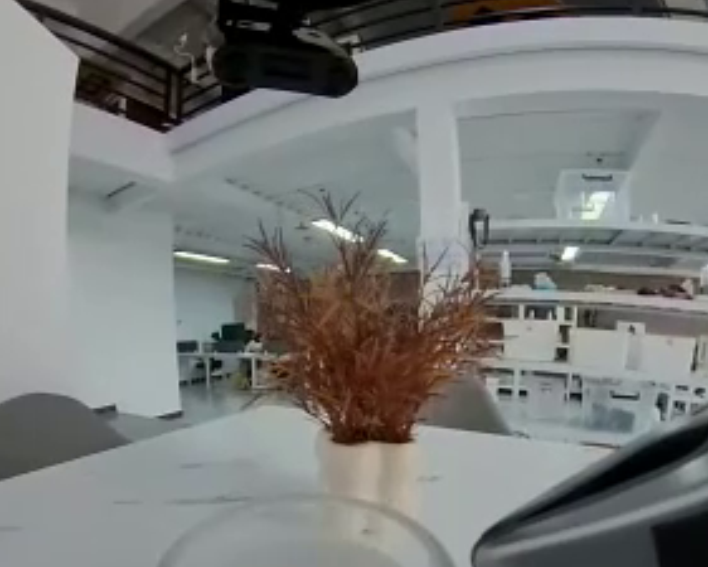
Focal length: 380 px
Am I right that pixel [381, 154] is closer to the camera than pixel [550, 384], or not? Format: JSON
Answer: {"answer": false}
Check the photo: how much farther is pixel [316, 154] than pixel [303, 283], in m? Format: JSON
Answer: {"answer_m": 3.44}
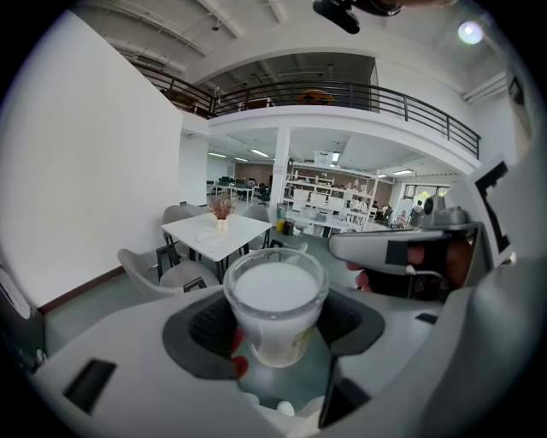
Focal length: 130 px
Am I right that the dish at [208, 236] is closer to the camera than pixel [379, 155], or not? Format: JSON
Answer: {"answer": true}
Check the photo: how much farther is pixel [215, 108] than the white table at [231, 239], in m? Format: JSON
Answer: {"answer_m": 2.25}
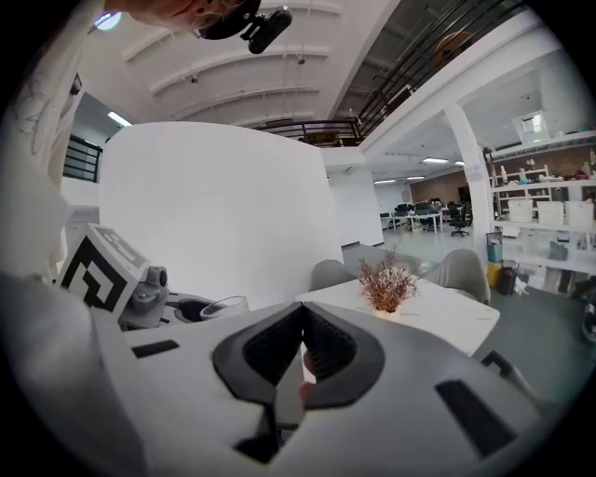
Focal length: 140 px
Am I right that pixel [298, 216] is closer to the camera than the dried reddish plant at [388, 279], or not? Format: JSON
Answer: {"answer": false}
Check the photo: how much farther is pixel [388, 295] than pixel [322, 333], in m? Format: JSON
Answer: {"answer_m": 0.30}
